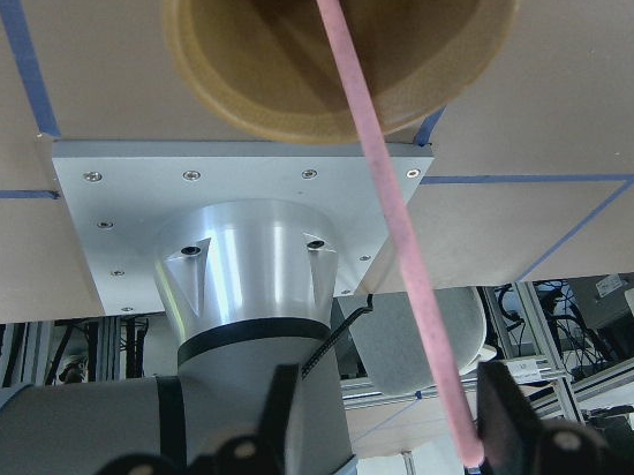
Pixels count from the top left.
**Question:** Where in the image do you see a chopstick, and how far from the camera (in centimeters)?
**Answer:** (370, 151), 14.2 cm

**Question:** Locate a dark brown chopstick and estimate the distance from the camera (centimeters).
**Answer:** not in the image

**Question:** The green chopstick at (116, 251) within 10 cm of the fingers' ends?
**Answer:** no green chopstick in view

